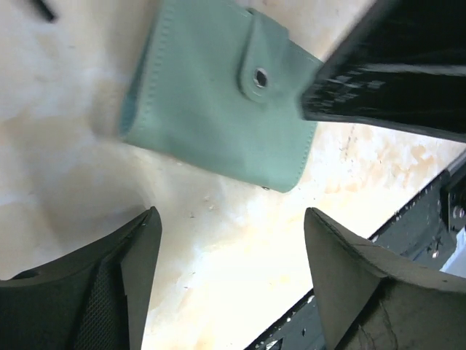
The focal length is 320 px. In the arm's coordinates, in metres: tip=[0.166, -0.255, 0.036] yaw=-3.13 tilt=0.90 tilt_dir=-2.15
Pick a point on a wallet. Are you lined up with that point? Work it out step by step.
Wallet: pixel (212, 113)
Spot straight below the gripper: (204, 204)
Error right in the image ≈ -0.007 m (measured parallel to the ground, though from here the point appears right of the landing spot)
Error up in the image ≈ 0.047 m
Image right, in the arm's axes = (cos(yaw), sin(yaw)) = (cos(-3.13), sin(-3.13)) = (-1.000, -0.012)
Image up, in the arm's axes = (-sin(yaw), cos(yaw)) = (0.012, -1.000)
Move = error right × image right + error up × image up = -0.007 × (-1.000, -0.012) + 0.047 × (0.012, -1.000) = (0.008, -0.047) m
New position = tip + move = (0.166, -0.255) + (0.008, -0.047) = (0.174, -0.302) m
Length of the move = √(0.008² + (-0.047)²) = 0.048 m
Lined up (within 0.02 m)? 0.048 ≥ 0.02, so no
